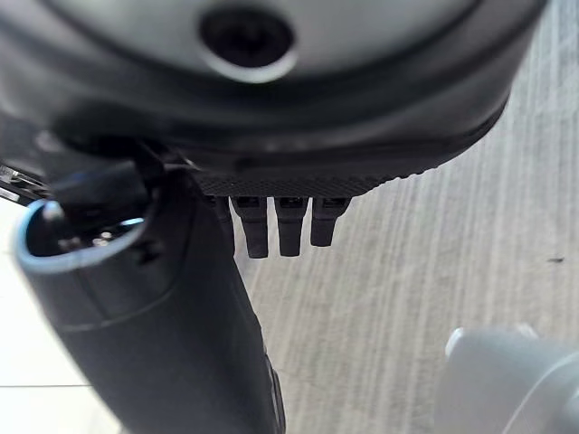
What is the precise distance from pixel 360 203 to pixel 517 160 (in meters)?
0.38

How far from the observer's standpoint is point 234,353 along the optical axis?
2.41 inches

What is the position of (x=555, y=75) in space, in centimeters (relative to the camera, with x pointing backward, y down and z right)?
(-68.3, -38.6, 68.2)

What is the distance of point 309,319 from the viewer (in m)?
0.75

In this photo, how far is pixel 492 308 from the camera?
573mm

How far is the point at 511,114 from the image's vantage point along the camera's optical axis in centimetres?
69.9

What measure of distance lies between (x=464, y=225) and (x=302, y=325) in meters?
0.48

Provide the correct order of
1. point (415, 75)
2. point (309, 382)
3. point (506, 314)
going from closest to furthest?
point (415, 75)
point (506, 314)
point (309, 382)

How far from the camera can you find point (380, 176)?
0.250ft

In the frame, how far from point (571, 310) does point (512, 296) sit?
94 mm

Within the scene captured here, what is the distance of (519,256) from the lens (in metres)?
0.58

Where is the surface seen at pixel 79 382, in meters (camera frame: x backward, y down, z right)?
(-0.861, 0.489, -0.656)

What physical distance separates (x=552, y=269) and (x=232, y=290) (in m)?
0.74

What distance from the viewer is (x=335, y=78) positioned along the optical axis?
43 mm

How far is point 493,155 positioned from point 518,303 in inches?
14.21

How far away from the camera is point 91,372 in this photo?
0.154 ft

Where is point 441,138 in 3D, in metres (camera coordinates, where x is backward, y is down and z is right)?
(-0.060, -0.019, 0.034)

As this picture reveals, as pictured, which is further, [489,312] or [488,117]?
[489,312]

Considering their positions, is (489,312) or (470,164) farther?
(470,164)

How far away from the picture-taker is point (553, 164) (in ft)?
2.03

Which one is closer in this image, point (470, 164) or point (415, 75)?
point (415, 75)

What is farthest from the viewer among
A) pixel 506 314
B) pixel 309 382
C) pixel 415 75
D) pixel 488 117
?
pixel 309 382

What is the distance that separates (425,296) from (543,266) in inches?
9.20
